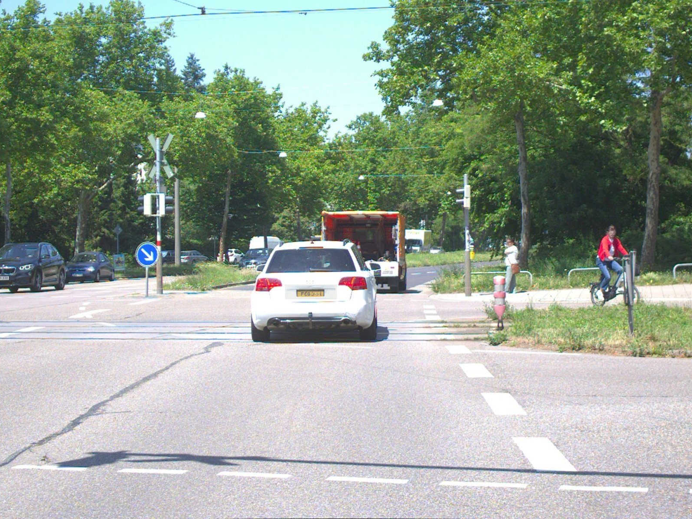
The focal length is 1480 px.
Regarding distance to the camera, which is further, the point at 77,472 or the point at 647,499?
the point at 77,472

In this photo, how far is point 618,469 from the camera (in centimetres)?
925

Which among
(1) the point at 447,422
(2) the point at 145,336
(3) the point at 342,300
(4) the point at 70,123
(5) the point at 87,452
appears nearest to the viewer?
(5) the point at 87,452

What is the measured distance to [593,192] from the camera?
56.9m

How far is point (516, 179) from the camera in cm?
6110

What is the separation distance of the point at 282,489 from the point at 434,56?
144 feet

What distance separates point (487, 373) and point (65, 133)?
65384mm

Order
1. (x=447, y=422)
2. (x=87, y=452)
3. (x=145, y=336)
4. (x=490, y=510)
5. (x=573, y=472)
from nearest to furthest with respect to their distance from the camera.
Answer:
1. (x=490, y=510)
2. (x=573, y=472)
3. (x=87, y=452)
4. (x=447, y=422)
5. (x=145, y=336)

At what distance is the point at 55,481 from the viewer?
8.98 metres

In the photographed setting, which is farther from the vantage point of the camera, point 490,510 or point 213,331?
point 213,331

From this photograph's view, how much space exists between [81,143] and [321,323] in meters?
54.9

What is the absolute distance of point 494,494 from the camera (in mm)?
8479

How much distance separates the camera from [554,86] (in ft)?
146

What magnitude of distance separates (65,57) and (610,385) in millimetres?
58350

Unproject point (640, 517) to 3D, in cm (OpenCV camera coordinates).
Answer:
(154, 134, 776)

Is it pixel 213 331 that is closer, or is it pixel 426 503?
pixel 426 503

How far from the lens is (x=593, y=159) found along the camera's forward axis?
57.1 m

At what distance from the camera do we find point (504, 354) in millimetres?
17801

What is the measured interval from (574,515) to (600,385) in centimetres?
632

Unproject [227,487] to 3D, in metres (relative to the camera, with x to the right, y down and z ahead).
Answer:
(-0.70, 1.33, 8.72)

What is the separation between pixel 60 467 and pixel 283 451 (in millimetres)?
1518

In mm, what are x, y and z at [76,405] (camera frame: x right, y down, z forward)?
(-2346, 1262, 12870)

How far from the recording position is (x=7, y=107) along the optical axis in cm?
6577
